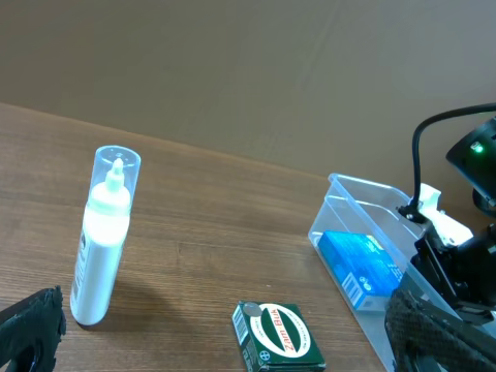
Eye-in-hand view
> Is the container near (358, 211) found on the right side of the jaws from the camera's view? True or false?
true
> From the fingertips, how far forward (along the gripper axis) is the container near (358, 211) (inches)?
It's 10.7 in.
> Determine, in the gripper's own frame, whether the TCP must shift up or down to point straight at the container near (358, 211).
Move the gripper down.
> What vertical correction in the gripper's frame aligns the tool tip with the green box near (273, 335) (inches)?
The gripper should go 6.4 in down.
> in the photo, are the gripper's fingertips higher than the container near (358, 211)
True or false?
False.
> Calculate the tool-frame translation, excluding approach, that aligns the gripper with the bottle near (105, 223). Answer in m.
Move 0.079 m to the left and 0.046 m down.
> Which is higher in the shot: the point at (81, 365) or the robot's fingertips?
The robot's fingertips are higher in the shot.
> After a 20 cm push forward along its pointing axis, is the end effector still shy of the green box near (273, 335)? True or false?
false
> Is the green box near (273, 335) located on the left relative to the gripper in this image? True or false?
false
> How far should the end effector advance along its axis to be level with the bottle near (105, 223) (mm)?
Estimated 115 mm.
